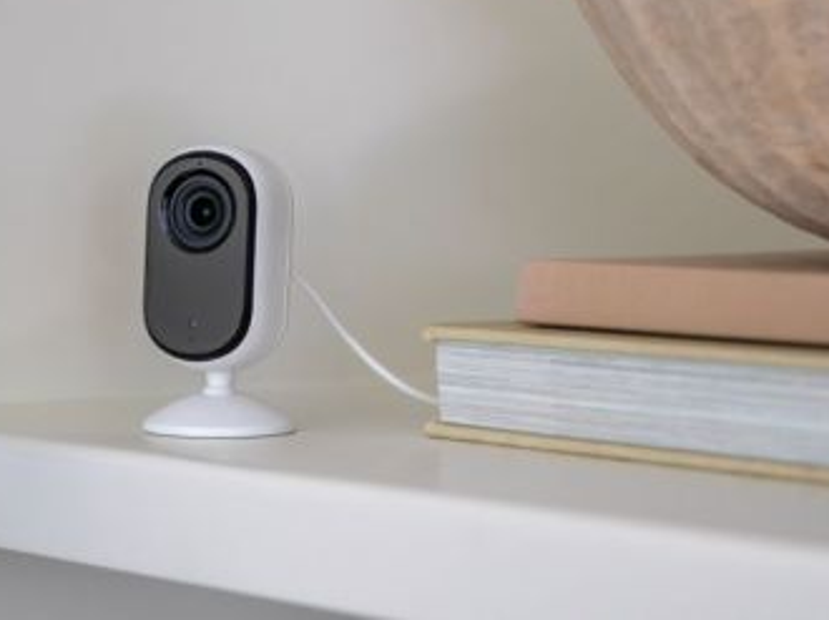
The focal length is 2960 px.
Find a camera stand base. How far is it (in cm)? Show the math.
Position in the image: (217, 415)
Edge pixels: (141, 422), (290, 420)
Apparent span = √((290 − 141)² + (422 − 420)²) = 149 px
Actual span ≈ 5.5 cm
Distance from the camera = focal length × actual span / apparent span = 2960 × 5.5 / 149 = 109.3 cm
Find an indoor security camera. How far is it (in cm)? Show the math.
Position in the image: (217, 284)
Edge pixels: (214, 435), (219, 149)
Apparent span = √((219 − 214)² + (435 − 149)²) = 286 px
Actual span ≈ 10.7 cm
Distance from the camera = focal length × actual span / apparent span = 2960 × 10.7 / 286 = 110.7 cm
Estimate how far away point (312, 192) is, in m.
1.277
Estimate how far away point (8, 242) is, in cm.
118.8
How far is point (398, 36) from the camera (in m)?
1.298
